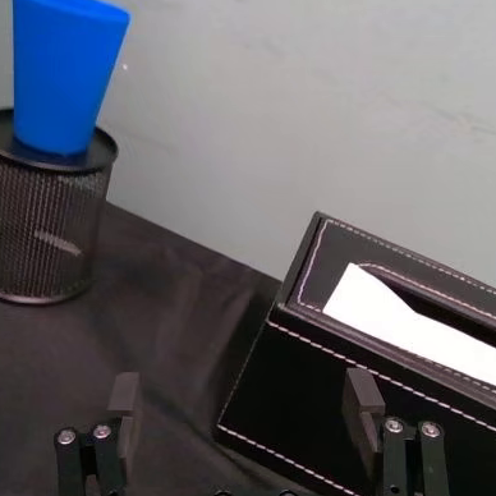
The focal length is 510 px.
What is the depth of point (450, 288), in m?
0.299
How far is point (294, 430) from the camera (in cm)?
24.6
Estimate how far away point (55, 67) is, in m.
0.259
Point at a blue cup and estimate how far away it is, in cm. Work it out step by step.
Position in the image: (68, 33)
Opposite edges: (14, 57), (107, 87)
Span in pixels = √((107 − 14)² + (87 − 57)²) = 98 px
Real span ≈ 5.0 cm
Depth = focal length × real span / span in pixels = 510 × 5.0 / 98 = 26.0 cm
